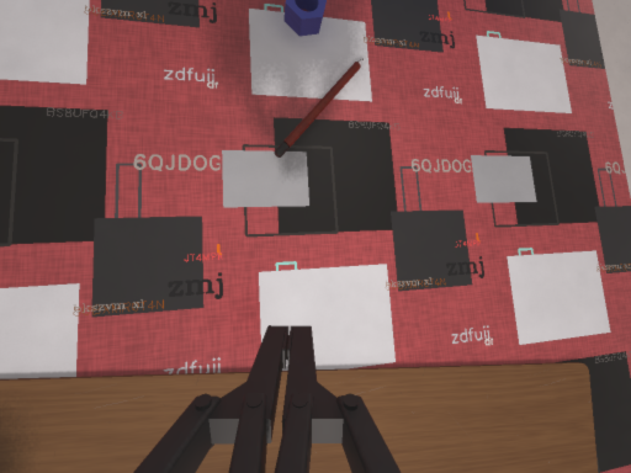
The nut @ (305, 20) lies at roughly 22.2 centimeters from the camera.
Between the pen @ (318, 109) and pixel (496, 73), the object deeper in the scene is pixel (496, 73).
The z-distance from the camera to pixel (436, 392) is 21.8 centimeters.
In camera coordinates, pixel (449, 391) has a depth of 22.0 centimeters.
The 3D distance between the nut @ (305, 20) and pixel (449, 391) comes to 32.9 centimeters.
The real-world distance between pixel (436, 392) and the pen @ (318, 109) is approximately 25.3 centimeters.
